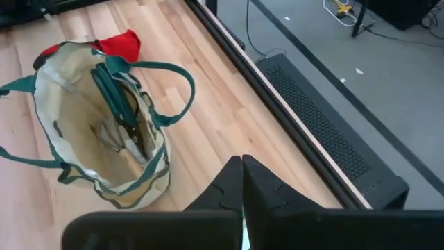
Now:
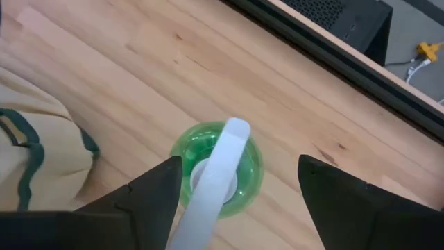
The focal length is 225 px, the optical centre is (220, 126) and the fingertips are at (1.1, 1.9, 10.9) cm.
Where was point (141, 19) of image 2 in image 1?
[233, 120]
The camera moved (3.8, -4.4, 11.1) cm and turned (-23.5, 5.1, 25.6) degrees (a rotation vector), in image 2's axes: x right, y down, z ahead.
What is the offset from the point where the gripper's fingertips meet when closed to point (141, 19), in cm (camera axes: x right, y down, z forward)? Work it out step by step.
In image 1: (233, 120)
Lens distortion: small
With the camera's turn undone = (233, 120) rotated by (23.5, -5.1, -25.6) degrees = (187, 23)
Shift in x = 187 - 141 = 46 px
Pixels from centre = 187 - 220 = -33 px
Depth = (focal length · move right - pixels from centre · move ahead) / shift = (225 · 3.8 - (-33) · 11.1) / 46 = (855 - (-366.3)) / 46 = 1221.3 / 46 = 26.6 cm
Right of the camera ≈ -9.3 cm
Down from the camera ≈ -12.8 cm
From the fingertips = (right, down, depth) - fingertips = (-9.3, -12.8, 26.6) - (1.1, 1.9, 10.9) = (-10.4, -14.7, 15.7) cm
Is that point where the fingertips would close? no
